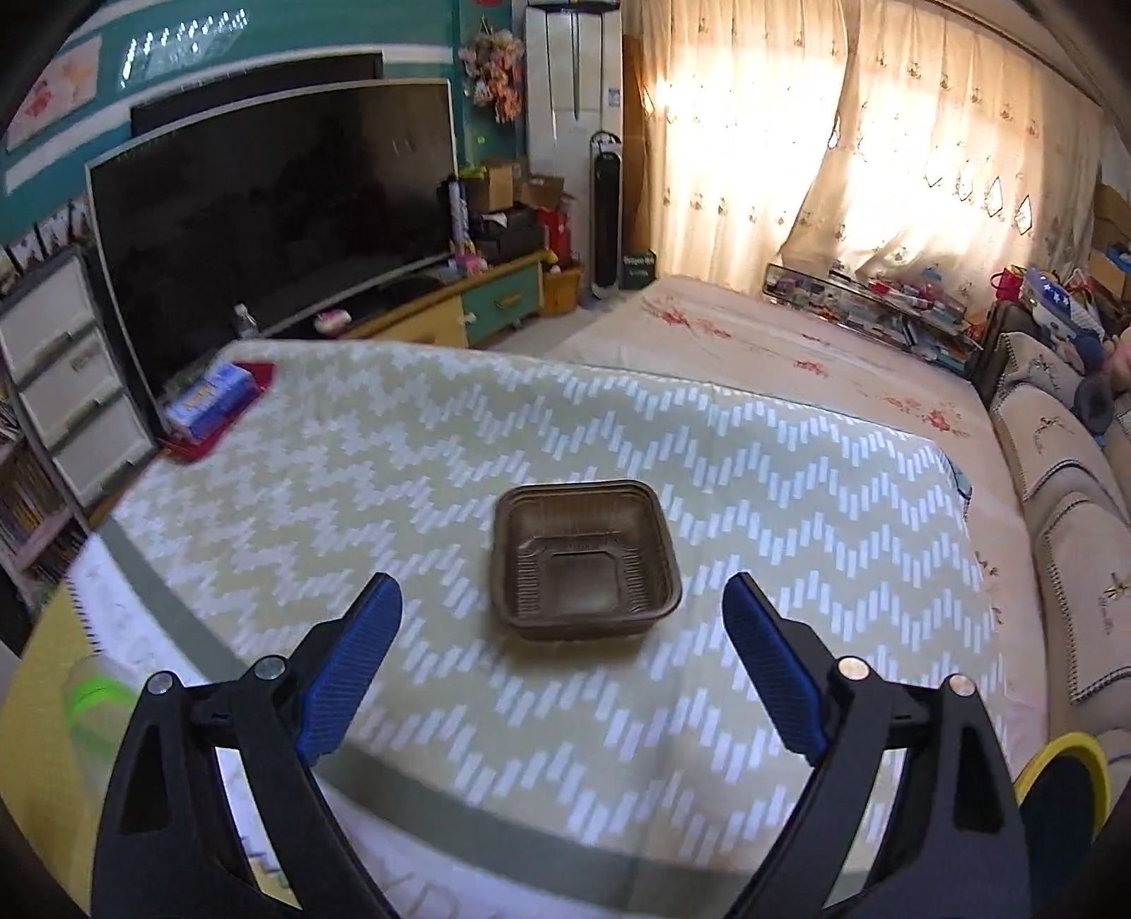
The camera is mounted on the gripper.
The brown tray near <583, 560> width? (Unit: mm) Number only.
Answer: 71
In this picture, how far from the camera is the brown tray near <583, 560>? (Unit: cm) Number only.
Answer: 17.5
